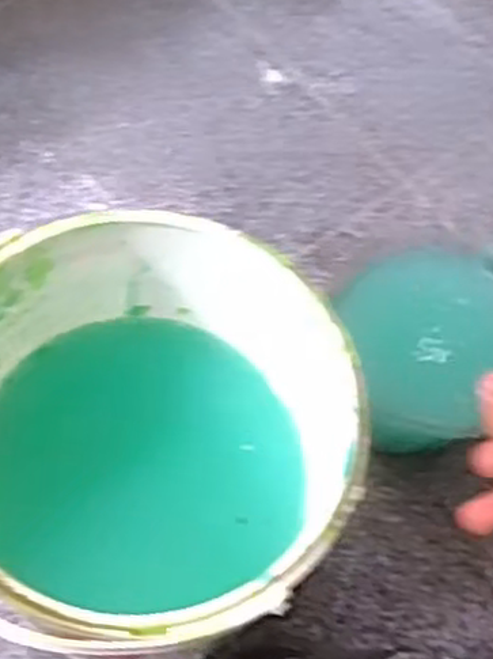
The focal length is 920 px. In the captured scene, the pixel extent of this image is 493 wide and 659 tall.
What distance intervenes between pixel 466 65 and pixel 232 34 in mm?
170

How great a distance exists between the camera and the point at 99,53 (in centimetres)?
68.5

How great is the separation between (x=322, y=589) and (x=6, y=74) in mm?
426

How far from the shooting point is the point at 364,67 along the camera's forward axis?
699mm

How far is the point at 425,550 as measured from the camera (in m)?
0.546

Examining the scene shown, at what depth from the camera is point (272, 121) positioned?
673 millimetres

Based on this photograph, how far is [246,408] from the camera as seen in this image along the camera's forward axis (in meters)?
0.475

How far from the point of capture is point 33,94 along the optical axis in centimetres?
66.7

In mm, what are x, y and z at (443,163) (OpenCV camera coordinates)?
(132, -112, 667)

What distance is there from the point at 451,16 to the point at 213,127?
0.204m

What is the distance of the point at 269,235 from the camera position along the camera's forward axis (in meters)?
0.630

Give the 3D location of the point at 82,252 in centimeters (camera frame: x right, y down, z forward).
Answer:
(-7.7, -3.6, 42.5)

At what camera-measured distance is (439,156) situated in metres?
0.668

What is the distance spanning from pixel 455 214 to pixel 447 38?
0.501 feet

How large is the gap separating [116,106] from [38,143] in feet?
0.207

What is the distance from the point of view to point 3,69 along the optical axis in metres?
0.673

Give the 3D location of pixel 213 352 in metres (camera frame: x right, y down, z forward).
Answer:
(-0.018, 0.013, 0.485)

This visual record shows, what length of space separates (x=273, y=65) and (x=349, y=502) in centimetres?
42.1
